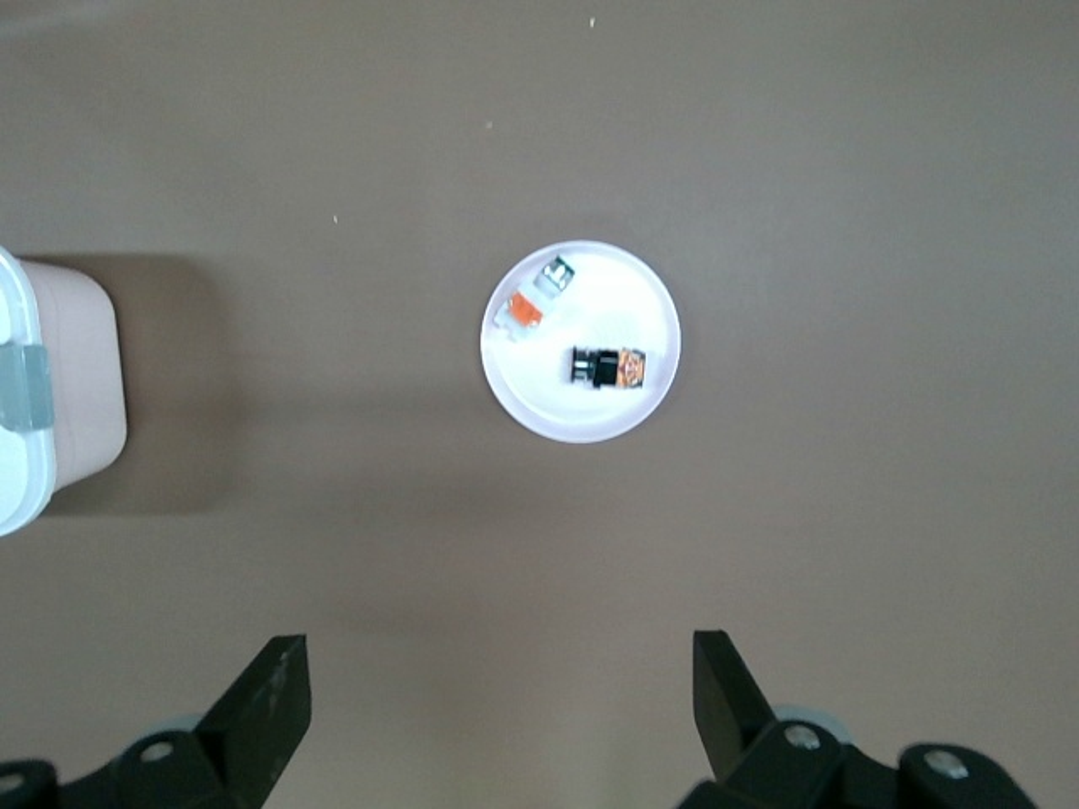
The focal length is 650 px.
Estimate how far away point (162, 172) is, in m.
0.612
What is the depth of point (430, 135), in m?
0.599
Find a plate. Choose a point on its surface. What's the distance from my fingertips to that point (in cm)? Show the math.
Where the fingertips would meet: at (500, 644), depth ≈ 16.4 cm
Plate: at (616, 304), depth ≈ 61.1 cm
Forward = object depth - fingertip depth = 61.1 - 16.4 = 44.7 cm
Right of the fingertips ≈ 7.9 cm
Down from the fingertips ≈ -15.6 cm
Distance = √(forward² + right² + down²) = √(44.7² + 7.9² + (-15.6)²) = 48.0 cm
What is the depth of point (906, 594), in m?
0.645
